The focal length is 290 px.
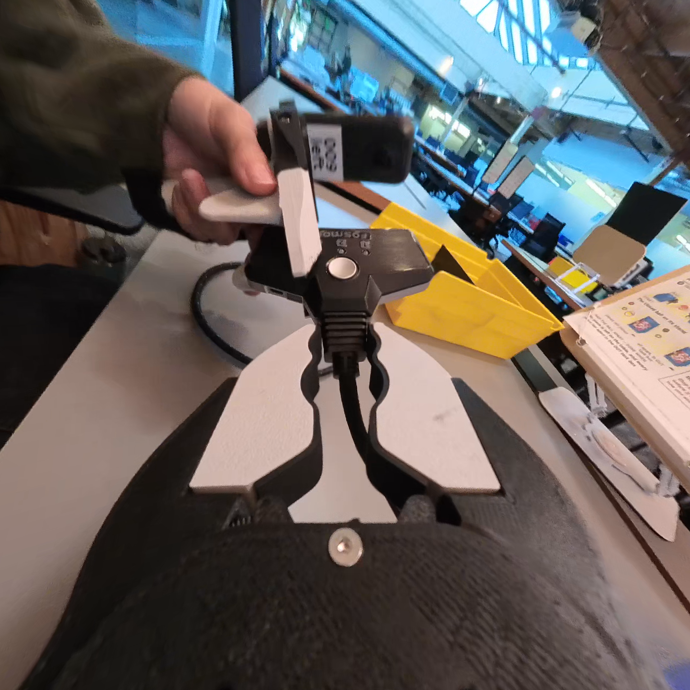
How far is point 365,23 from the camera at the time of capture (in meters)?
4.609

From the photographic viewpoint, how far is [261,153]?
15.4 cm

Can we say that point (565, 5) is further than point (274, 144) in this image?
Yes

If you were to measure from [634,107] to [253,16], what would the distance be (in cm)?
667.7

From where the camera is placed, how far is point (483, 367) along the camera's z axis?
18.26 inches

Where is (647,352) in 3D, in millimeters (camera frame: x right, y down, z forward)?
(407, 10, 389)

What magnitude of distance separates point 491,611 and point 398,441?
0.035 m

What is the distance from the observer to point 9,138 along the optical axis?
0.209m

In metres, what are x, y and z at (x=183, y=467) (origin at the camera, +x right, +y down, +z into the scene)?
(-0.037, 0.028, 0.067)

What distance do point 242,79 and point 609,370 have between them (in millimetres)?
1272

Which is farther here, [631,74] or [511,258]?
[631,74]

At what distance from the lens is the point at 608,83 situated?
4.811 metres

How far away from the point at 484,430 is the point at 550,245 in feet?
15.733

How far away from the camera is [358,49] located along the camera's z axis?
4794 millimetres

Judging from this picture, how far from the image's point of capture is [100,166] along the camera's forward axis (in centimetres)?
21.3

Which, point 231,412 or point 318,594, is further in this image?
point 231,412

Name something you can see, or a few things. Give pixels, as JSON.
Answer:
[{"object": "hdmi cable", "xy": [346, 341]}]

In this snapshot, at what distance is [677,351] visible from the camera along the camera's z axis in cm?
37.2
